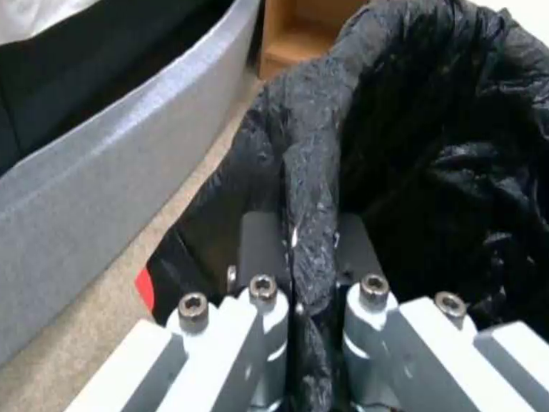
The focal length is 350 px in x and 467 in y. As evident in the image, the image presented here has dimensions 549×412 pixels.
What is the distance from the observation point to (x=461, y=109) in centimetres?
19.2

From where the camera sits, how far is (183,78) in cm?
59.7

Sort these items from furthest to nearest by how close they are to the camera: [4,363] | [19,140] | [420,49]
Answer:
[4,363] > [19,140] > [420,49]

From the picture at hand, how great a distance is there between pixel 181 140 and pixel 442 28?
521 millimetres

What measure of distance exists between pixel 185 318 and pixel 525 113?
0.628ft

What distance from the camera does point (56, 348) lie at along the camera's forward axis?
467 mm

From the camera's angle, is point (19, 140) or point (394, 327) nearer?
point (394, 327)

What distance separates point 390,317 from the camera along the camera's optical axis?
84 millimetres

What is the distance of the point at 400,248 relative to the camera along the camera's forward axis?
0.23 metres

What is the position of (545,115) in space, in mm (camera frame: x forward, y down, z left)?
(182, -35, -140)

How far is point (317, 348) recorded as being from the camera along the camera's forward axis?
9.1cm

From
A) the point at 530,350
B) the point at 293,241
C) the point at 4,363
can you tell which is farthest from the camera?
the point at 4,363

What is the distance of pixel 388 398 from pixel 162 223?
581mm

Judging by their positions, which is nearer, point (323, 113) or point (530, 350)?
point (530, 350)

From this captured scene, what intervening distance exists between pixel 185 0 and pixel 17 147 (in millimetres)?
337

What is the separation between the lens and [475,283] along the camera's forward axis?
8.80 inches

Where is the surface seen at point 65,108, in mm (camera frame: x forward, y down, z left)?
(425, -92, 261)

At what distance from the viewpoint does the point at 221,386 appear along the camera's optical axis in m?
0.07

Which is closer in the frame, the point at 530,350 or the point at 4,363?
the point at 530,350

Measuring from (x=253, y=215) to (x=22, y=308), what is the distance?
44.8 centimetres

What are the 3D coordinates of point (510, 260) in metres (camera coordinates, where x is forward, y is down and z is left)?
(0.215, 0.025, -0.144)

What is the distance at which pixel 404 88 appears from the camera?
0.17 m

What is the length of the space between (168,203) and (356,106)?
1.809 feet
